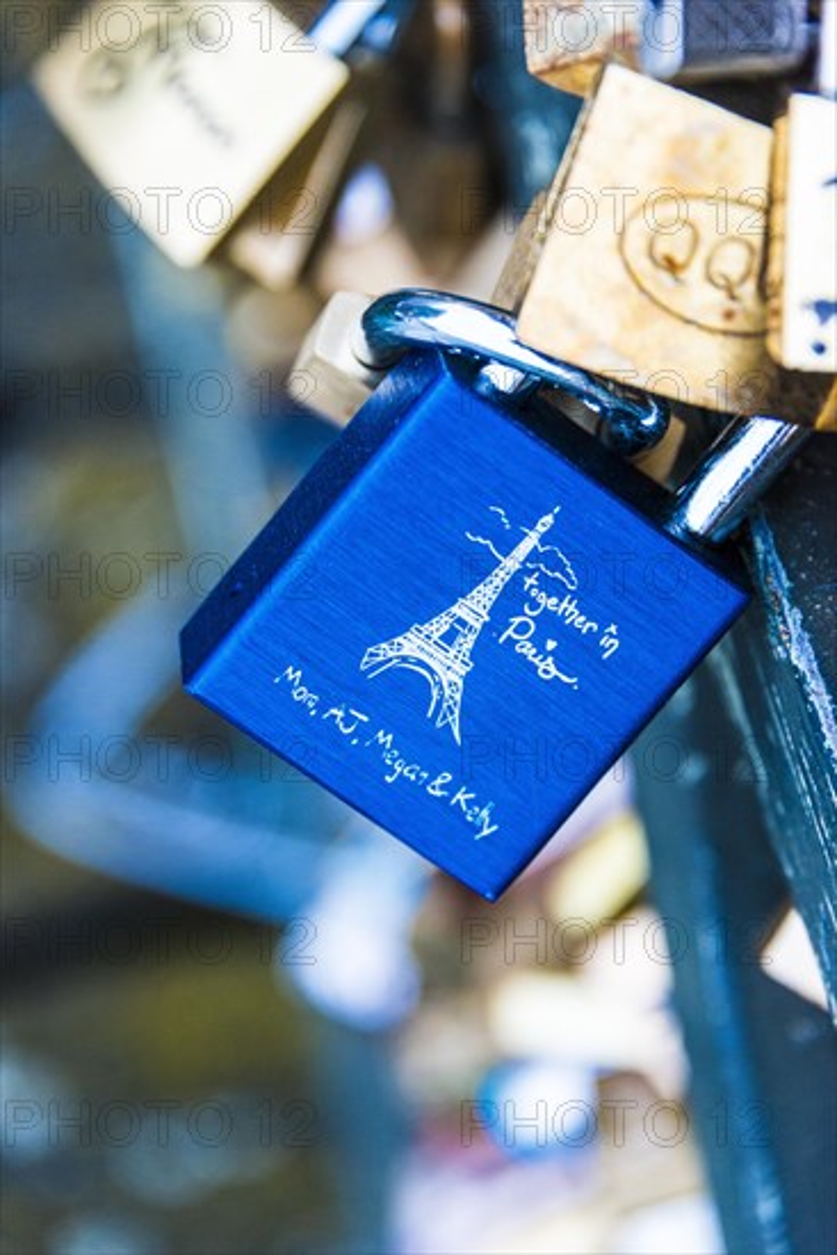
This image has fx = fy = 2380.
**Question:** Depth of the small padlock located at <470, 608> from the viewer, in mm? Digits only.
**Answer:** 242

